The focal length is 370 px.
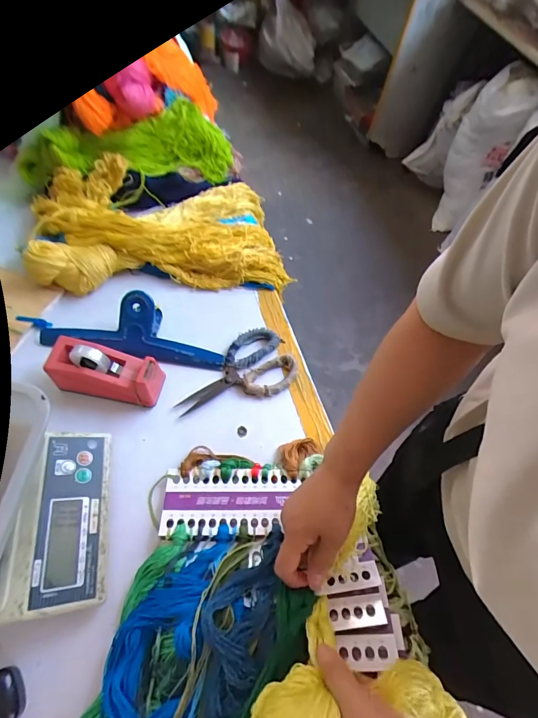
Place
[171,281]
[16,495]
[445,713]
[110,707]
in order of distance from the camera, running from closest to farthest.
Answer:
[445,713] < [110,707] < [16,495] < [171,281]

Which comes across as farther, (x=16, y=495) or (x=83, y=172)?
(x=83, y=172)

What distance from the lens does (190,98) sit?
2.540ft

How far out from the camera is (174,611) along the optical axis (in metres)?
0.404

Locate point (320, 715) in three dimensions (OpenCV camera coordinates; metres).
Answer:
(0.041, 0.285, 0.294)

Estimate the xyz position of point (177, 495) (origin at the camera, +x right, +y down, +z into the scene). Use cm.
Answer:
(-12.4, 18.5, 49.7)

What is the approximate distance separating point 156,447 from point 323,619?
0.307 metres

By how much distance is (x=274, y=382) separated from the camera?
1.954 ft

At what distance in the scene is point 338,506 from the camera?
0.397m

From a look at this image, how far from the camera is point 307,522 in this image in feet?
1.305

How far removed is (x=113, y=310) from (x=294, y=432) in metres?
0.381

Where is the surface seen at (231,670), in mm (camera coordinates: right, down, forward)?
(-38, 311, 367)

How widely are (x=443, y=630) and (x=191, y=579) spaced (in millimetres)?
406

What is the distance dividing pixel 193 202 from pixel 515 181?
0.626 meters

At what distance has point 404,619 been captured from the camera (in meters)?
0.409

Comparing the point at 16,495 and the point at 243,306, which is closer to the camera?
the point at 16,495

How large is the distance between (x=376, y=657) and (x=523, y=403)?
341 millimetres

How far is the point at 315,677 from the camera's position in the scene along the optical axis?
33.0cm

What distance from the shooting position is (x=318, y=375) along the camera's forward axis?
1341mm

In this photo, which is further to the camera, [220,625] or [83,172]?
[83,172]

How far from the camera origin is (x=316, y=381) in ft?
4.358

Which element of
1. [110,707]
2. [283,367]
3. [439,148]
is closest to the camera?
[110,707]

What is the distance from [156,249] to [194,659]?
600 millimetres
